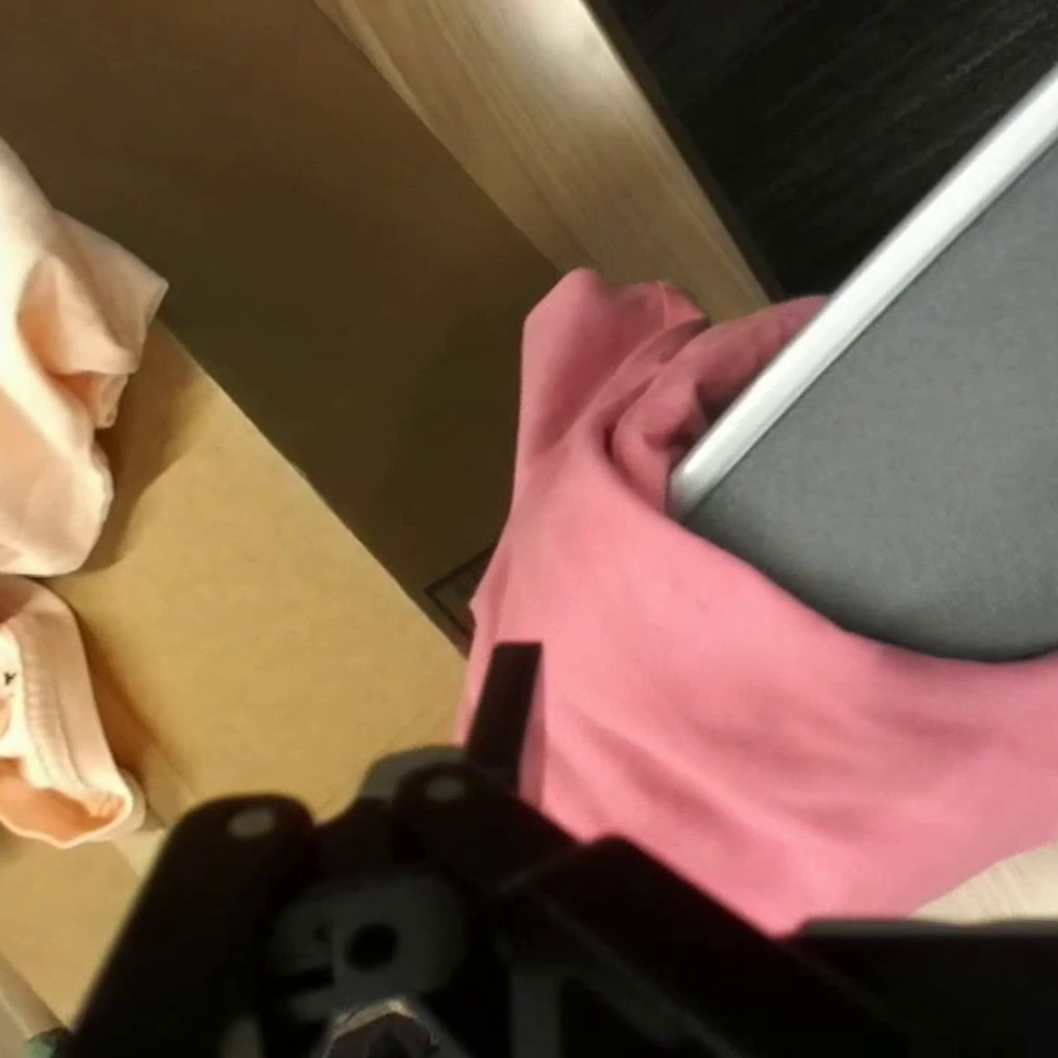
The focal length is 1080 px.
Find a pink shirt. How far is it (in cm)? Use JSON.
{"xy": [745, 645], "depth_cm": 19.9}
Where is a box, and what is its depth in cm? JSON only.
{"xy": [259, 619], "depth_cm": 37.8}
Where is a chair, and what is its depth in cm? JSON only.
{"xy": [1010, 412], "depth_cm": 17.9}
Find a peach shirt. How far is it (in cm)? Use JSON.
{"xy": [5, 381], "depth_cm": 33.0}
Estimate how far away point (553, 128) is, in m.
0.56
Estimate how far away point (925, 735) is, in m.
0.21
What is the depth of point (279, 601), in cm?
37.1
